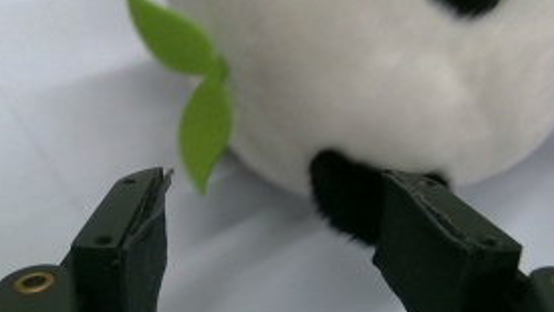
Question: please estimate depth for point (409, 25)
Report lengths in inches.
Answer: 4.6 in

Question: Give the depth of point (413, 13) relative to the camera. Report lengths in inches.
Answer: 4.6 in

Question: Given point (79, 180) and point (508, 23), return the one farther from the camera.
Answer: point (79, 180)

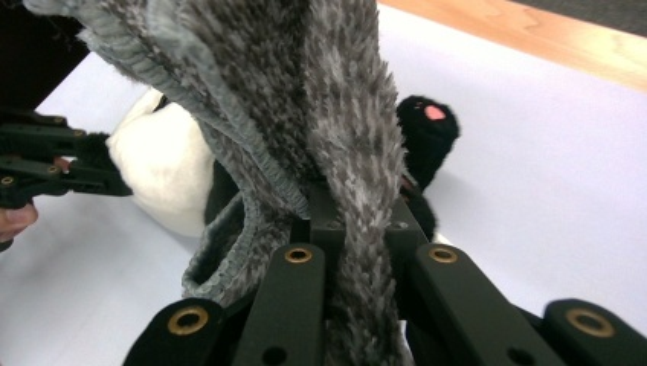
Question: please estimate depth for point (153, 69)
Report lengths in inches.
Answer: 3.3 in

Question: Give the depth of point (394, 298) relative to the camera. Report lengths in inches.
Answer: 3.0 in

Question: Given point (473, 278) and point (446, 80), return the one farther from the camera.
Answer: point (446, 80)

